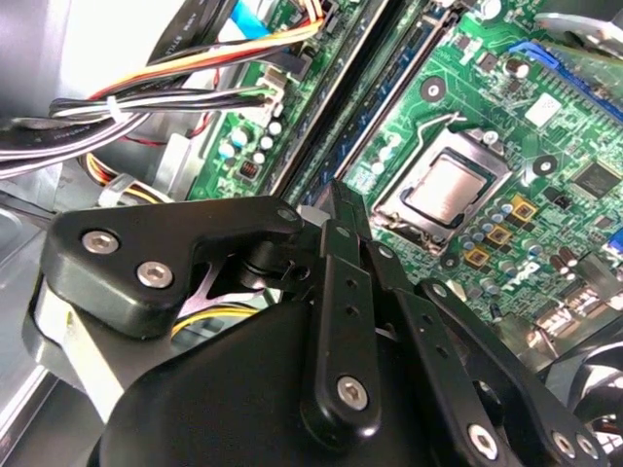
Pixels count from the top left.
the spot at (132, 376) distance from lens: 2.6 inches
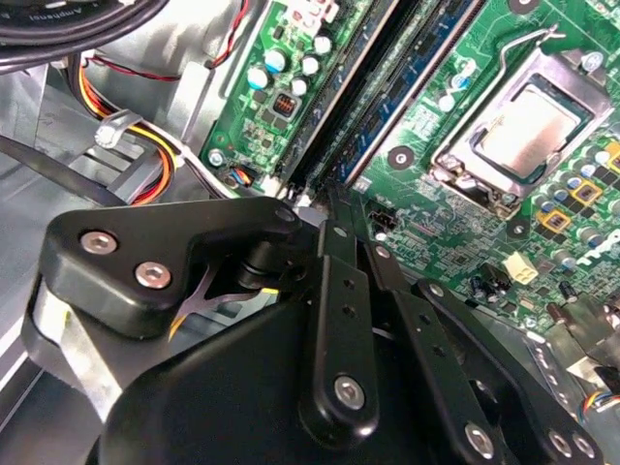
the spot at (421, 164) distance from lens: 7.1 inches
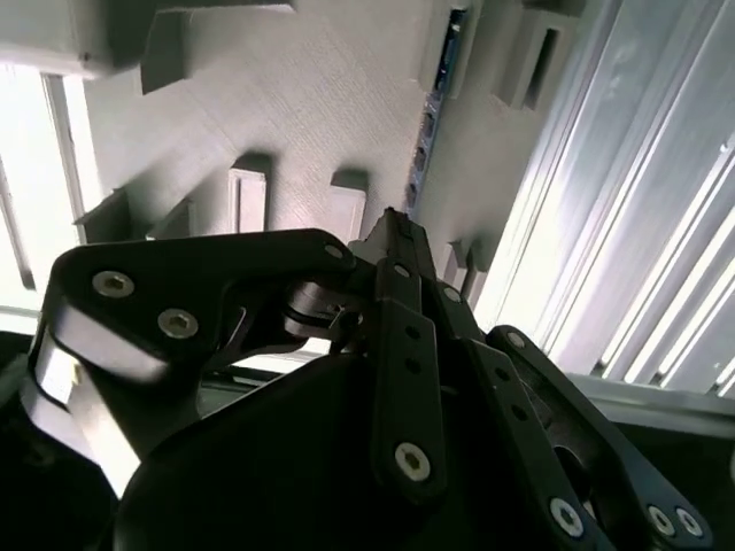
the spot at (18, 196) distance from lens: 9.5 inches
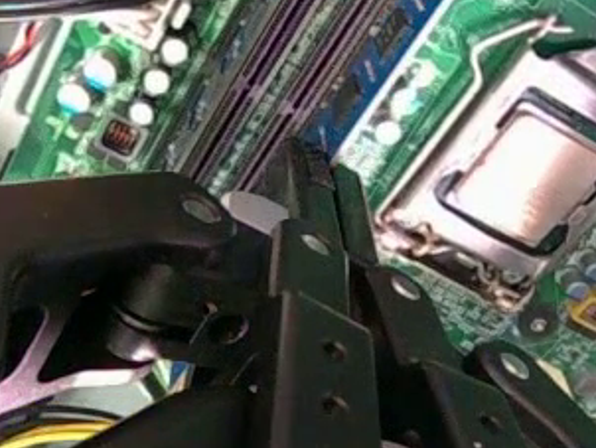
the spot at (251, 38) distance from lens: 7.0 inches
